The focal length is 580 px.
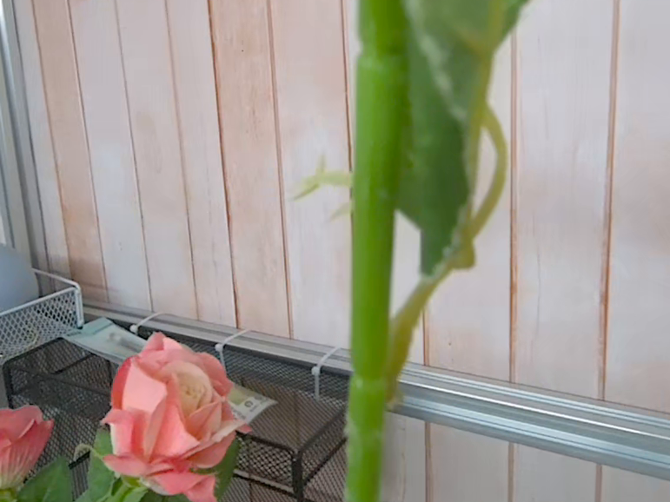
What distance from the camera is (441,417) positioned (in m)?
0.49

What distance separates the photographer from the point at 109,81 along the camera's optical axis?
23.92 inches

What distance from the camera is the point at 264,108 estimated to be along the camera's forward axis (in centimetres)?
53.4

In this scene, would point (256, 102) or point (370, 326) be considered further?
point (256, 102)

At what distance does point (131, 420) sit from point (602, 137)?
357 mm

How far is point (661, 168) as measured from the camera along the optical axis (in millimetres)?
398

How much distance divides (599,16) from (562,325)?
0.22 metres

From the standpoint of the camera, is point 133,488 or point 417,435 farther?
point 417,435

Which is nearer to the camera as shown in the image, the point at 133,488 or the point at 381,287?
the point at 381,287

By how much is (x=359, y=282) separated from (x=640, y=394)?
0.45 meters

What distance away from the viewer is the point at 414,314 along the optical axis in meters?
0.08

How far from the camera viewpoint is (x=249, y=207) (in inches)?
22.39

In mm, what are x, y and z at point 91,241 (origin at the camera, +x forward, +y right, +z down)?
(675, -272, -13)

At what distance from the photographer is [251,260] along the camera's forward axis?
1.909ft

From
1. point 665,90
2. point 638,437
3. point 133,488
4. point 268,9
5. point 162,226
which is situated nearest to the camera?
point 133,488

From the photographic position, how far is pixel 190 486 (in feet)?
1.05

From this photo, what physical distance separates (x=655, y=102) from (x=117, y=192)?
52.2 centimetres

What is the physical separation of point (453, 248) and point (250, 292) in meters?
0.53

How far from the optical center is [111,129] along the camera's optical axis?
622 millimetres

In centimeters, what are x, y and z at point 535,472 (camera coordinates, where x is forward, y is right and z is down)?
(49.9, 17.2, 17.4)

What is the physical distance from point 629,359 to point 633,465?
7.1 cm

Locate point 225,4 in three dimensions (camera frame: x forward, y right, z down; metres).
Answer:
(0.526, -0.099, -0.212)

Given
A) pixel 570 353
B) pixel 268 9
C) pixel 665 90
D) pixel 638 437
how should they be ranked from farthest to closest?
pixel 268 9
pixel 570 353
pixel 638 437
pixel 665 90
